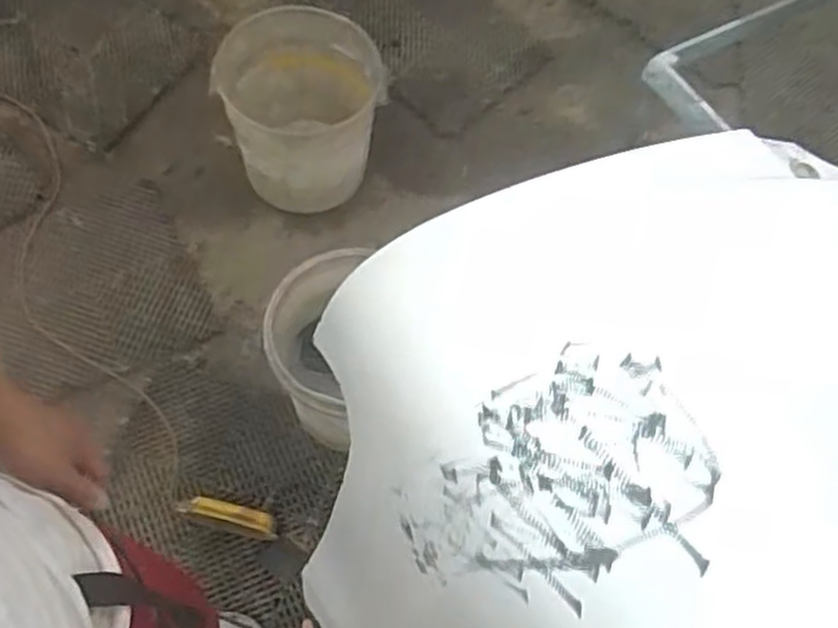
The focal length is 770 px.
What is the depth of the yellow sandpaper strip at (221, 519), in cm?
141.1
